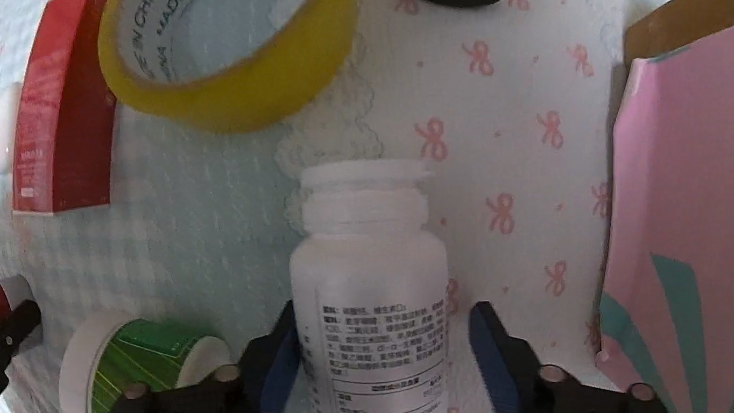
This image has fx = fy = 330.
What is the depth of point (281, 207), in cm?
13.1
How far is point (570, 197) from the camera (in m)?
0.147
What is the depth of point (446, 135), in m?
0.139
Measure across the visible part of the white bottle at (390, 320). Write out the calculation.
Real span: about 4.8 cm
Edge pixels: (297, 328), (446, 316)
Span in pixels = sqrt((446 - 297)^2 + (328 - 316)^2) = 149 px
